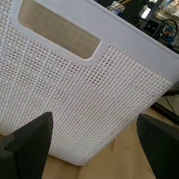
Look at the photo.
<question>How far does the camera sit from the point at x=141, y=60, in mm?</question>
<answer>153mm, roughly.</answer>
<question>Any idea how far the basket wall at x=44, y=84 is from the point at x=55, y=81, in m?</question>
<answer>Approximately 0.013m.</answer>
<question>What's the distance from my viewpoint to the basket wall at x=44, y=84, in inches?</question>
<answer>The basket wall at x=44, y=84 sits about 6.8in away.</answer>
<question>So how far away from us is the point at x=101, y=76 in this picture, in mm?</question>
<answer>Around 163mm.</answer>
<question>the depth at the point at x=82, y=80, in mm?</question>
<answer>About 166mm from the camera.</answer>
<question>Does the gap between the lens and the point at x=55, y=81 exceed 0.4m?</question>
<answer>no</answer>
